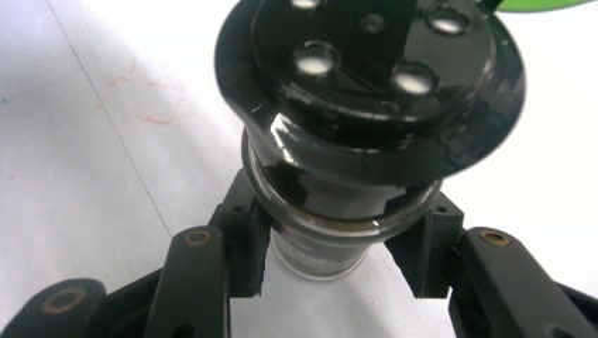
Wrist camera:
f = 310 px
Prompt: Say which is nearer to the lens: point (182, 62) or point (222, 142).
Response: Point (222, 142)

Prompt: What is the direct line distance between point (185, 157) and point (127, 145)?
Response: 3.1cm

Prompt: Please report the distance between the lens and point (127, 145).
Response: 15.3cm

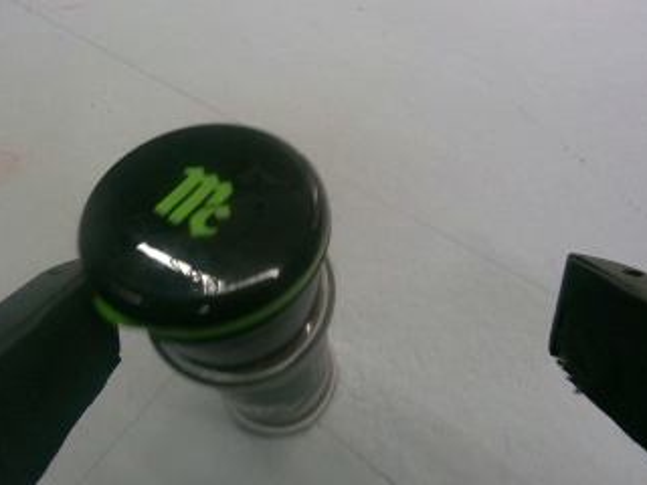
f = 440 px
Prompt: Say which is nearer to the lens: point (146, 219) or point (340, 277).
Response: Point (146, 219)

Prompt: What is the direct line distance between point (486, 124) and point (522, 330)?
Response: 10.6cm

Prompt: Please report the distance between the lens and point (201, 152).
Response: 7.5cm

